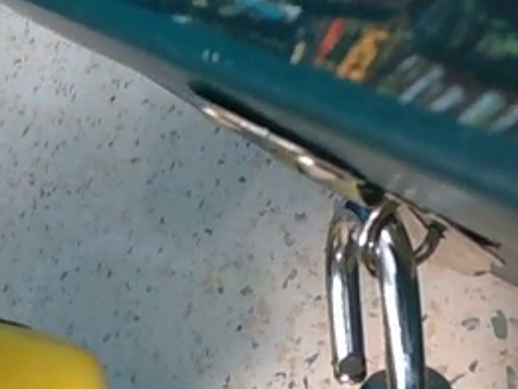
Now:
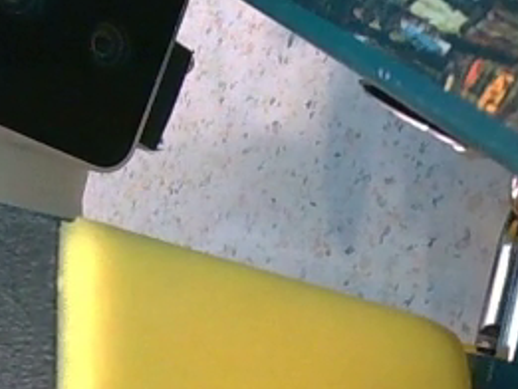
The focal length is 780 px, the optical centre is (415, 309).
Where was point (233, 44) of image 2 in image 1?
hidden
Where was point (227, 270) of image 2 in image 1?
moved
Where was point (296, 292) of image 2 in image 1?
moved
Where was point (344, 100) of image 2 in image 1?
hidden
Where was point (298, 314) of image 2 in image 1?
moved
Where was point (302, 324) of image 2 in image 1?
moved
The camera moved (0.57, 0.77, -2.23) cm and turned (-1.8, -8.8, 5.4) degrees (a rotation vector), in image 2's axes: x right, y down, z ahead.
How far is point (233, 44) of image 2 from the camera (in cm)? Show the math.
Same point in image 1: hidden, so can't triangulate
Estimated depth ≈ 27.3 cm
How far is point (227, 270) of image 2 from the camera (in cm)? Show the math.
Same point in image 1: it moved, so can't triangulate
Estimated depth ≈ 7.0 cm
